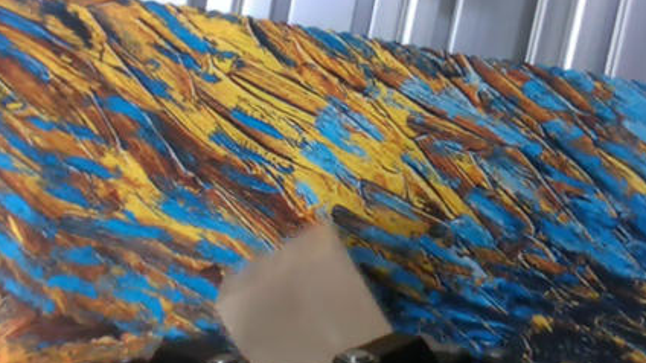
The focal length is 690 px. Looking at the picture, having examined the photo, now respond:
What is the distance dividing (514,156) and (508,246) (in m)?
0.045

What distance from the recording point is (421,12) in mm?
330

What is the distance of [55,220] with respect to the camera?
33.2 cm

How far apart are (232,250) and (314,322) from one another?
98mm

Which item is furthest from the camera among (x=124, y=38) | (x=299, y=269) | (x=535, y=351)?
(x=535, y=351)

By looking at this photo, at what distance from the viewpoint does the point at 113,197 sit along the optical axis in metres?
0.335

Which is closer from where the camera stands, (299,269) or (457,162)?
(299,269)

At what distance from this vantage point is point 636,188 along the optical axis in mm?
347

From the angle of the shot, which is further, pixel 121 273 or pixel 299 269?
pixel 121 273

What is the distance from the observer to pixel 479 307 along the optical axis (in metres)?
0.351

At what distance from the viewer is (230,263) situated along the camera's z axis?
34.2cm

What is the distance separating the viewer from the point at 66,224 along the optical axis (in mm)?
334

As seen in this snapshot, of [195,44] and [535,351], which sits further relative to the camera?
[535,351]

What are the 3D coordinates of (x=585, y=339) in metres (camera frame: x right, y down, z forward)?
(0.132, 0.079, 0.355)

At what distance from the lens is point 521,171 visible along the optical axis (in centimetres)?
34.2

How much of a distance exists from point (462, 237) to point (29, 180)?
0.213 meters

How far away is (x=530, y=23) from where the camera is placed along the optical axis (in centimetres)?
33.3

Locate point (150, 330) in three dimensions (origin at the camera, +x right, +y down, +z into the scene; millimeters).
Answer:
(-86, 74, 345)

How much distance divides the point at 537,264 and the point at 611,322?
0.159ft

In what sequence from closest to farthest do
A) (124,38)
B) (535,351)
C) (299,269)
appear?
(299,269) → (124,38) → (535,351)

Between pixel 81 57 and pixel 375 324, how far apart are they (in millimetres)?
187

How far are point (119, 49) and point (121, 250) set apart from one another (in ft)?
0.322

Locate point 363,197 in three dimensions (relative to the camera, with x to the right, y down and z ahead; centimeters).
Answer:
(2.0, 0.8, 34.1)
